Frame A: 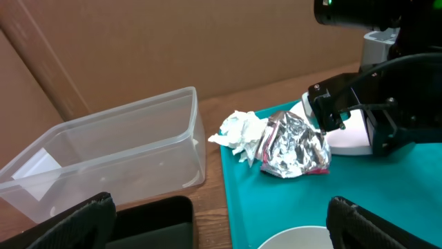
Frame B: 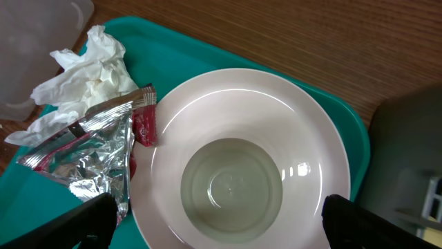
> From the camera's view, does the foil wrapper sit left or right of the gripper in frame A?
Right
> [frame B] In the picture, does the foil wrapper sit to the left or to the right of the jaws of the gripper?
Left
